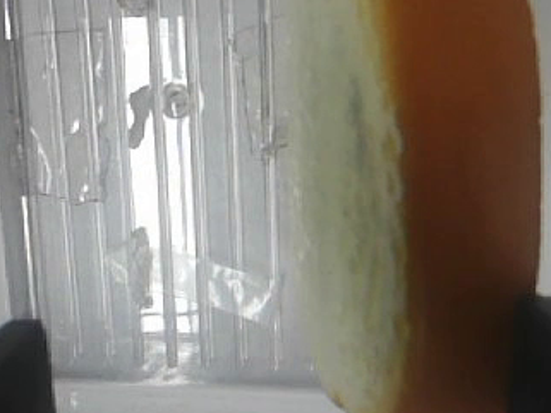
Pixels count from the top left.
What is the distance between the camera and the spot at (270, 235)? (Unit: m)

0.262m

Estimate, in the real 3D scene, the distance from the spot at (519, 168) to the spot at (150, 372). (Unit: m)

0.194m

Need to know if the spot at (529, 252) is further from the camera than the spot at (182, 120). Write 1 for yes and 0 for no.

0

